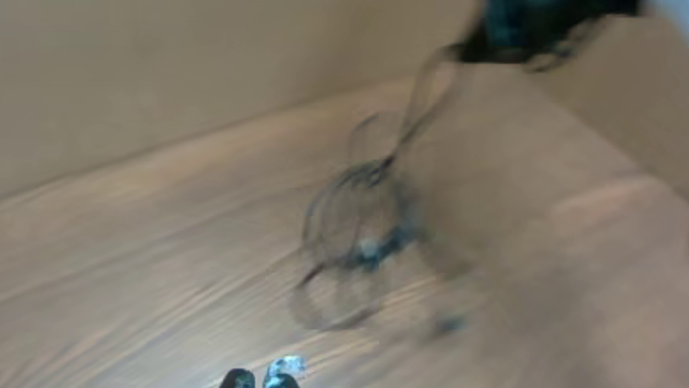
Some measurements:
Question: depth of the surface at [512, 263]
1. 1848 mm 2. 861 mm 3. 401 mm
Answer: 2. 861 mm

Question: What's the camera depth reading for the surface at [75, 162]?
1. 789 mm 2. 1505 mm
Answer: 1. 789 mm

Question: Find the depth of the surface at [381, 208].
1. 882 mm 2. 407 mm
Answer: 1. 882 mm

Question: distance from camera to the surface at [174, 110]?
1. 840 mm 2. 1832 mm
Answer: 1. 840 mm

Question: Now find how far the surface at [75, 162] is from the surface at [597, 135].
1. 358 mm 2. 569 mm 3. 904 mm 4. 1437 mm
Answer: 3. 904 mm

